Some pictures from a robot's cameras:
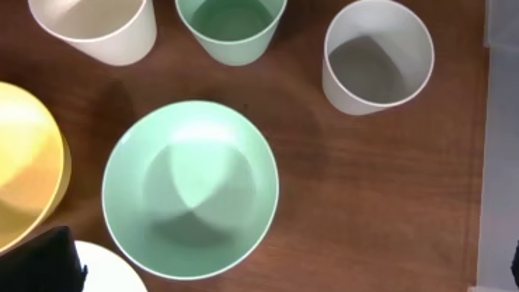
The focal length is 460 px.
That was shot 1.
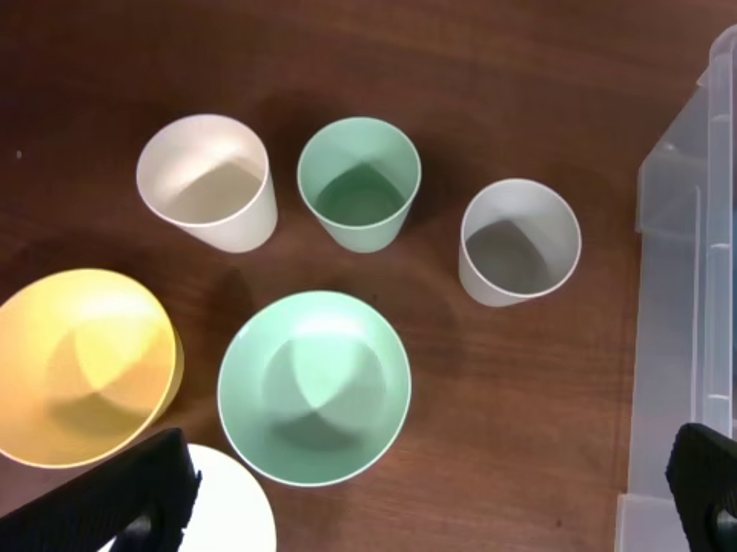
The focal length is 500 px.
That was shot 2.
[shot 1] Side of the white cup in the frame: right.
